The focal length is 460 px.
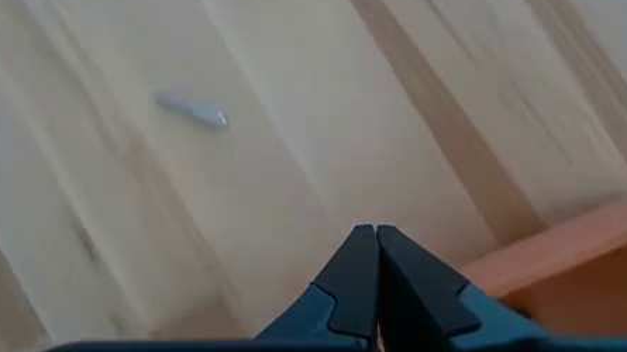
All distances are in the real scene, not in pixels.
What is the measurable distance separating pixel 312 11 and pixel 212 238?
8.7 cm

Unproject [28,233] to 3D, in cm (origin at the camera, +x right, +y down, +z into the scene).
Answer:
(-11.7, 2.3, 19.3)

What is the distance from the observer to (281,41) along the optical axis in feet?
0.504

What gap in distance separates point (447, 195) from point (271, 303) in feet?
0.241

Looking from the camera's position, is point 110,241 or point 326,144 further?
point 110,241

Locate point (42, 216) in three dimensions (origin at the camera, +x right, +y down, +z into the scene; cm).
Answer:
(-10.9, 1.6, 19.0)

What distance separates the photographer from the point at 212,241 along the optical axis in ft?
0.557

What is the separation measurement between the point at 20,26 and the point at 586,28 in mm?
202

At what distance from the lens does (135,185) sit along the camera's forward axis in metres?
0.176

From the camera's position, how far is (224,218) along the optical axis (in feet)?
0.549

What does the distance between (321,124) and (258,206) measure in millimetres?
37

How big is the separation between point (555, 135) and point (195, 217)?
125mm

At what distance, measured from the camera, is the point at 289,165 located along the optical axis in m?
0.158

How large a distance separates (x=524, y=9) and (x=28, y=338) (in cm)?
22.9

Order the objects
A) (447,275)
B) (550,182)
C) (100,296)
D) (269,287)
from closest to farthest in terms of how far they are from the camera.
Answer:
1. (447,275)
2. (550,182)
3. (269,287)
4. (100,296)

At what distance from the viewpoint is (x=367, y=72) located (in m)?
0.147

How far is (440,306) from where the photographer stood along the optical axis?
0.066 metres

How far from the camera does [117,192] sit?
17.9 centimetres

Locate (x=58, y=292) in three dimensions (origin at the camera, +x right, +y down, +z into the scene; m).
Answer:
(-0.104, 0.048, 0.193)

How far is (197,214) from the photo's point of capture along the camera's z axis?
17.0cm

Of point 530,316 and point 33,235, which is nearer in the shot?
point 530,316

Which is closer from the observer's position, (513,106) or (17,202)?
(513,106)

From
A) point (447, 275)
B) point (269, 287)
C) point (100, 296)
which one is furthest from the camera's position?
point (100, 296)
